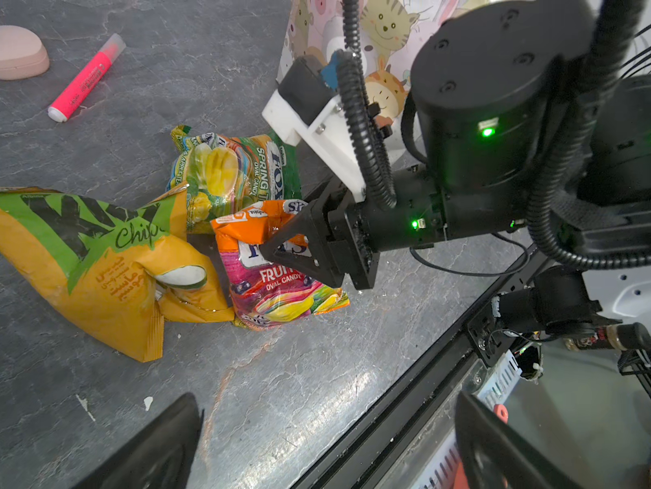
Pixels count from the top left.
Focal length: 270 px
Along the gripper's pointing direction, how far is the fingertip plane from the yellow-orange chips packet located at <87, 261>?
11.5 cm.
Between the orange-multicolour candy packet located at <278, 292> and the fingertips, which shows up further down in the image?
The fingertips.
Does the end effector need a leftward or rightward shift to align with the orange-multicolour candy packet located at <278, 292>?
Left.
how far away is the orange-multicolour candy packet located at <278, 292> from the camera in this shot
24.1 cm.
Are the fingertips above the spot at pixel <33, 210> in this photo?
No.
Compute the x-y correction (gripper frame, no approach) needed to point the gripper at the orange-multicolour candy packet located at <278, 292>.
4.3 cm to the left; 5.4 cm down.
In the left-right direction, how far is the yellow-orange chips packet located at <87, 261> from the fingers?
17.9 cm to the left.
